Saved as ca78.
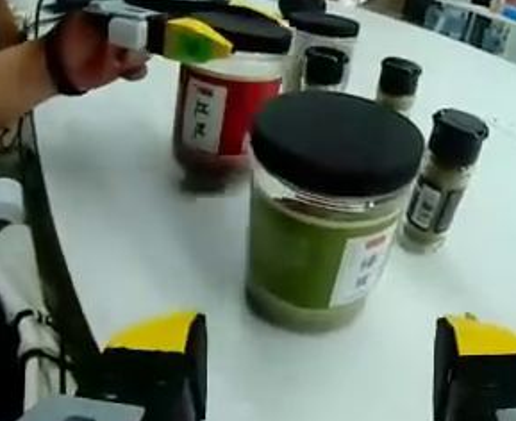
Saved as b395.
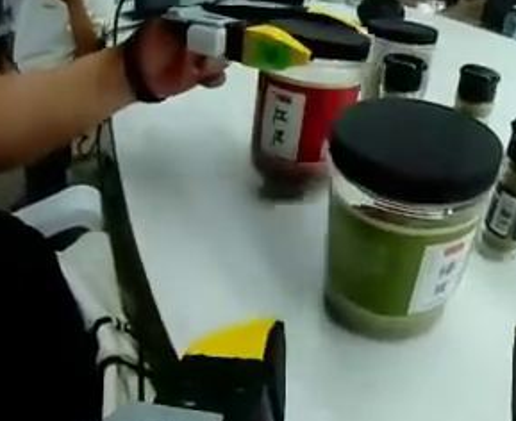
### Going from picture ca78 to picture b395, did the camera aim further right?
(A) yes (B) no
B

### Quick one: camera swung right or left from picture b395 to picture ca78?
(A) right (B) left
A

